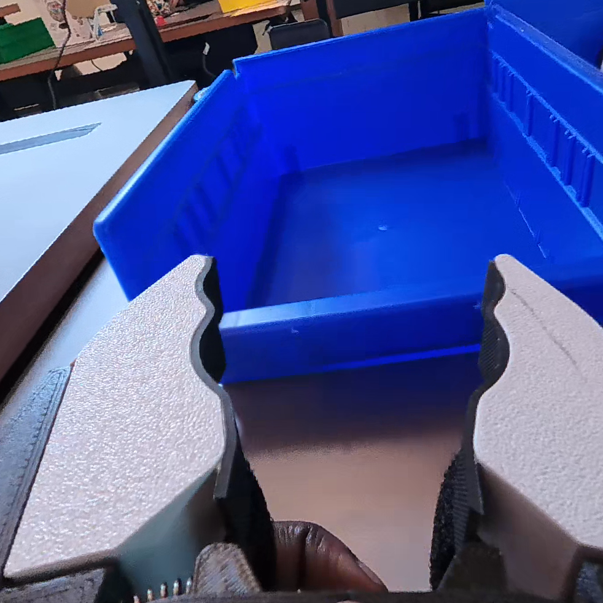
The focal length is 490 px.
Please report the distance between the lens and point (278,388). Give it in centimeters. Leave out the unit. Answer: 25.1
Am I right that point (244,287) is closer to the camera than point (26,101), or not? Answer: Yes
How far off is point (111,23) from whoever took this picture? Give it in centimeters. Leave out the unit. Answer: 186.2
